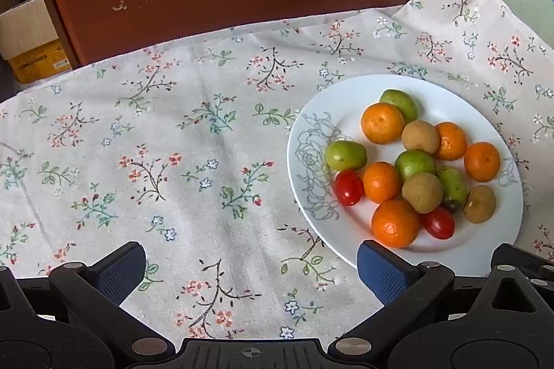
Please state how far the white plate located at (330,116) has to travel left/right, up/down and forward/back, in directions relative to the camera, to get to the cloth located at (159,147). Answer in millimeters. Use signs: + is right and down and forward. -144, 27, -3
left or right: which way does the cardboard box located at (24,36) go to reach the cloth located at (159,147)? right
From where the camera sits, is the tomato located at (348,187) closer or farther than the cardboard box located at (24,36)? closer
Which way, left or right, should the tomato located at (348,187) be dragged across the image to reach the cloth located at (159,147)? left
